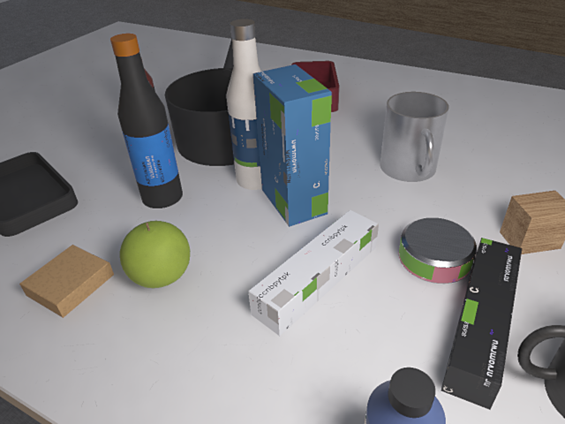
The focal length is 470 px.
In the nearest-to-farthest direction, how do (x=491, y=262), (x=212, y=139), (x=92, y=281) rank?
(x=491, y=262)
(x=92, y=281)
(x=212, y=139)

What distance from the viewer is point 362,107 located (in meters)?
0.890

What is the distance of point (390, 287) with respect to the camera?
53.6 centimetres

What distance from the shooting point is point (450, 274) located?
52.3 centimetres

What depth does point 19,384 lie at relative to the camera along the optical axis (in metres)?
0.457

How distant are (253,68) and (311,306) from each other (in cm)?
30.6

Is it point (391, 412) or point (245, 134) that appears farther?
point (245, 134)

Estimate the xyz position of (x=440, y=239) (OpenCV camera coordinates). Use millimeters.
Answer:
(184, 32, 544)

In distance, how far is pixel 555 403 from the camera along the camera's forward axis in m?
0.417

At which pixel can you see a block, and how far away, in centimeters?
(535,222), 53.8 centimeters

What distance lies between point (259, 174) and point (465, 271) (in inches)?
12.14

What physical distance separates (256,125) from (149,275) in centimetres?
24.6

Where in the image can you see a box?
(484, 325)

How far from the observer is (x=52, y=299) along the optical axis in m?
0.511

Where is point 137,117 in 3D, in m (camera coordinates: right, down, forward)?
(-0.180, -0.116, 0.580)

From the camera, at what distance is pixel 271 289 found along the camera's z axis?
487mm

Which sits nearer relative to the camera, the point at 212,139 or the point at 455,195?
the point at 455,195

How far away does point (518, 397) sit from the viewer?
0.427 meters

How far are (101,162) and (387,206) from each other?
465 millimetres
